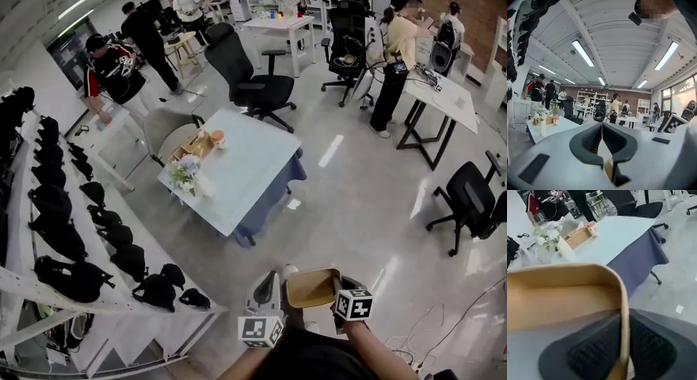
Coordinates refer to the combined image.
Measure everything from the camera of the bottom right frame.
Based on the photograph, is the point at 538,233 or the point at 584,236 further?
the point at 584,236

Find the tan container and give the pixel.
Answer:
[551,299]

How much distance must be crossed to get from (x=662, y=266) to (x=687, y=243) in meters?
0.482

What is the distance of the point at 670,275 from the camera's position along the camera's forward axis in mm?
1268

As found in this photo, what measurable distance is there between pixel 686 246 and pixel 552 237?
1.470 meters

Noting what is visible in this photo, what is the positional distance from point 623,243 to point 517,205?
232.88 inches

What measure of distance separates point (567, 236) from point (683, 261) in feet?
3.967

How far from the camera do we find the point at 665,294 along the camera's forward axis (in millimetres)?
1179

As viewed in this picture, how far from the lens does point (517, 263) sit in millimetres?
1843

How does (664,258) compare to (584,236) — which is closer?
(664,258)

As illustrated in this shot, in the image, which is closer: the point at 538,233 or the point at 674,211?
the point at 538,233

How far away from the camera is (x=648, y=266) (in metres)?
0.980

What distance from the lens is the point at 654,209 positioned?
1.410m

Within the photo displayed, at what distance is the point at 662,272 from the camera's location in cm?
134.1

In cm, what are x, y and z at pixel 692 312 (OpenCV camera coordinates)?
(69.7, 25.5, 95.7)

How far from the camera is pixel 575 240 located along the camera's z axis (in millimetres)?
1082

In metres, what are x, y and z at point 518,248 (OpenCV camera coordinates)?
(-1.301, -0.493, 1.924)

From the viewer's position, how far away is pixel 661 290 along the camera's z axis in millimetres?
1230
